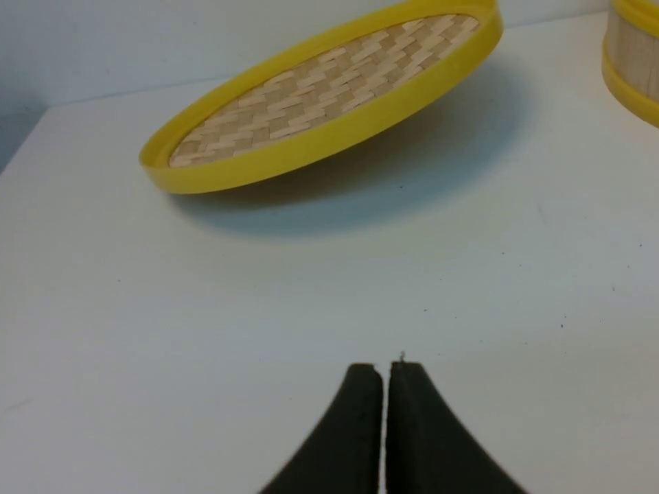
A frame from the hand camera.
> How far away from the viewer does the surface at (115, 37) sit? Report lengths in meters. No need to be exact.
approx. 0.57 m
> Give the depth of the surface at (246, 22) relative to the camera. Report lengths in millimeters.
approx. 557 mm
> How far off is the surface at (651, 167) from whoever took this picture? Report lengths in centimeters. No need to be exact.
approx. 36 cm
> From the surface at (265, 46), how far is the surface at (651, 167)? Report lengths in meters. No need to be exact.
approx. 0.35 m
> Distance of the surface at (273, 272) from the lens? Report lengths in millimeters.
approx. 359 mm
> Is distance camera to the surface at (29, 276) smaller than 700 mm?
yes
